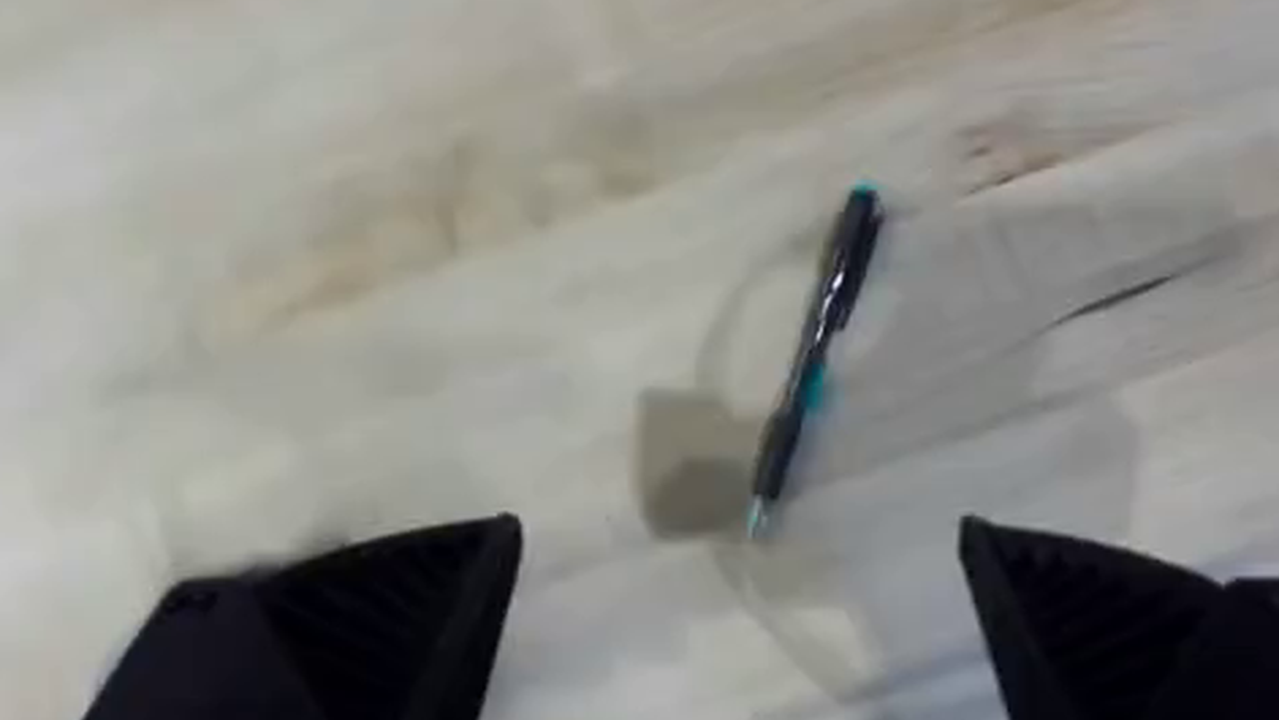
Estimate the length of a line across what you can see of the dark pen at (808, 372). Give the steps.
Real span ≈ 14.4 cm
Endpoints: (754, 532), (871, 187)
Apparent span = √((871 - 754)² + (532 - 187)²) = 364 px
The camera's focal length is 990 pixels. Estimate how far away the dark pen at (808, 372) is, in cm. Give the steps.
Depth = focal length × real span / apparent span = 990 × 14.4 / 364 = 39.2 cm
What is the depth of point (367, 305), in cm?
40.8
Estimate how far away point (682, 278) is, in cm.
40.0
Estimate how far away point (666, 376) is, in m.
0.403
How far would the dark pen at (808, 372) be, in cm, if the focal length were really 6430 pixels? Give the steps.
Depth = focal length × real span / apparent span = 6430 × 14.4 / 364 = 254.4 cm
